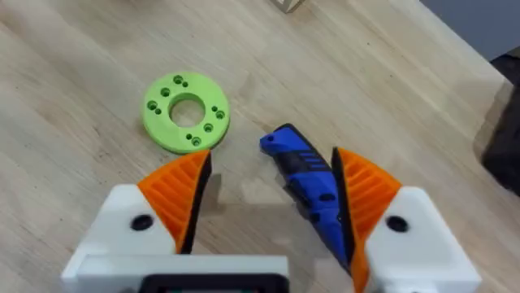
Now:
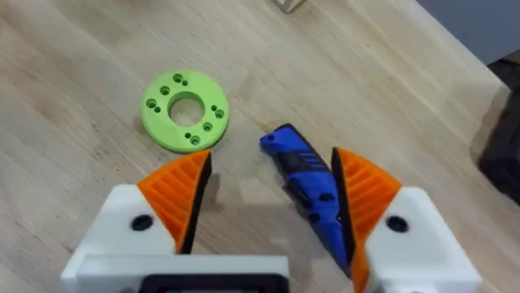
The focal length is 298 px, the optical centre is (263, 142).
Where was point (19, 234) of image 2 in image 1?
[23, 237]
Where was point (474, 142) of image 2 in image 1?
[477, 139]
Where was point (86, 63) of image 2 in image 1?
[87, 67]
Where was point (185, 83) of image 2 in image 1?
[186, 84]
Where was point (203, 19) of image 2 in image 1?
[203, 20]
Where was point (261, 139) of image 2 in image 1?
[261, 140]
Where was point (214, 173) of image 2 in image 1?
[215, 173]
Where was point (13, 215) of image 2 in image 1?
[17, 218]
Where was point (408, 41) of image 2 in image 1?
[409, 38]
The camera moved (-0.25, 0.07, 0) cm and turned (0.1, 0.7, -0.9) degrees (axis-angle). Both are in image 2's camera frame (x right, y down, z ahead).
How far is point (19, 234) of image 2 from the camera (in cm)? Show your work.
Same point in image 1: (23, 237)
Lens distortion: small
Corrected for the turn = (23, 237) rotated by (-0.1, -0.7, 0.9) degrees = (15, 235)
Parallax in x = 15 − 19 = -4 px, too small to triangulate
Depth ≈ 26.8 cm
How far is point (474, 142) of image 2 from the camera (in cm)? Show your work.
Same point in image 1: (477, 139)
Lens distortion: small
Corrected for the turn = (477, 139) rotated by (-0.1, -0.7, 0.9) degrees = (472, 143)
Parallax in x = 472 − 474 = -2 px, too small to triangulate
Depth ≈ 41.7 cm
